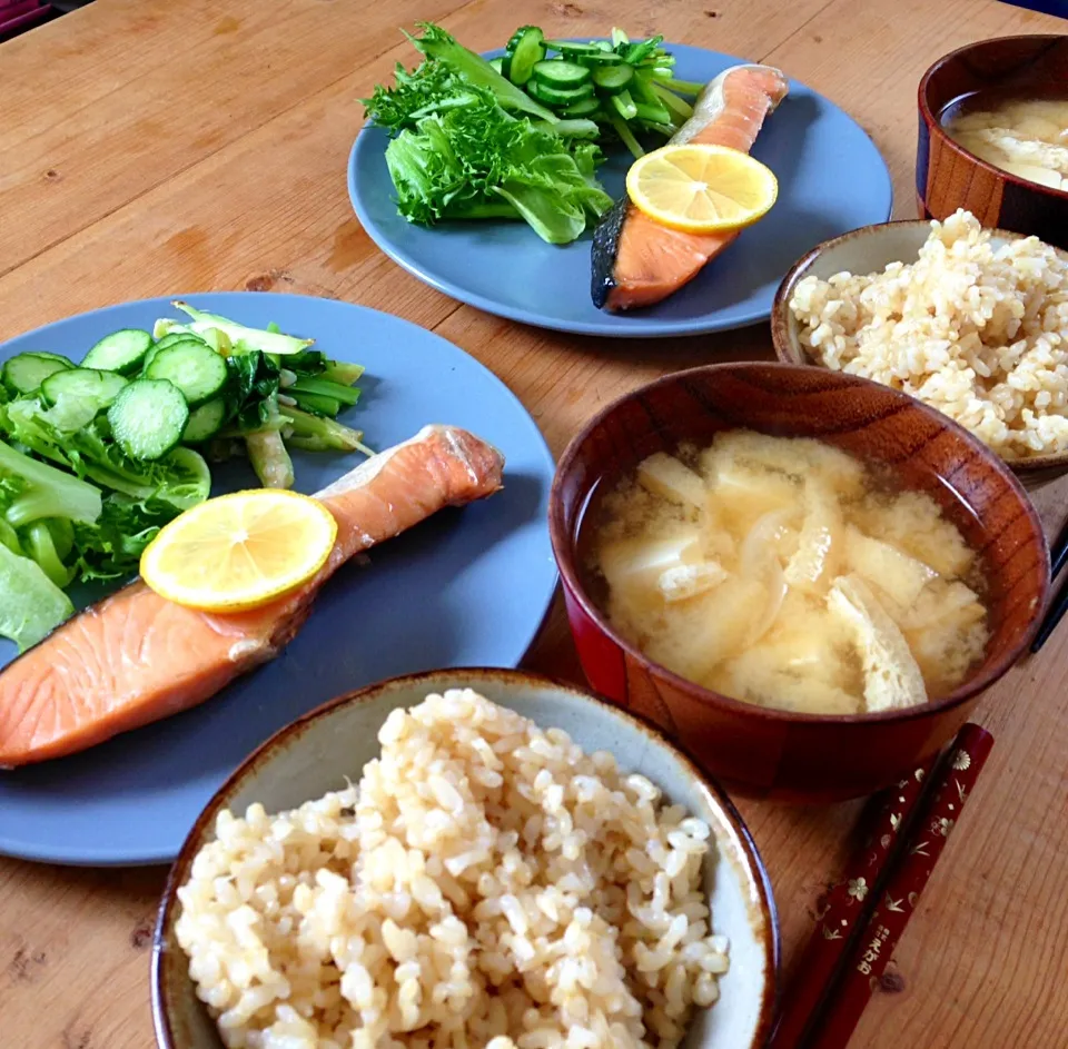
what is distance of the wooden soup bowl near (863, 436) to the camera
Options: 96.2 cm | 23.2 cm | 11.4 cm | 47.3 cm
47.3 cm

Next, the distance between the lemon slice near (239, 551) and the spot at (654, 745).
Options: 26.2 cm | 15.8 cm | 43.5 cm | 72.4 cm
15.8 cm

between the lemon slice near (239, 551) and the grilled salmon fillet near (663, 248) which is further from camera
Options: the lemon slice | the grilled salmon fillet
the grilled salmon fillet

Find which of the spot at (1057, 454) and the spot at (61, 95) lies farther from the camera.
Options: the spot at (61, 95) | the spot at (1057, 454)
the spot at (61, 95)

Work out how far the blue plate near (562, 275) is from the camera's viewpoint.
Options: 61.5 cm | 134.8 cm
61.5 cm

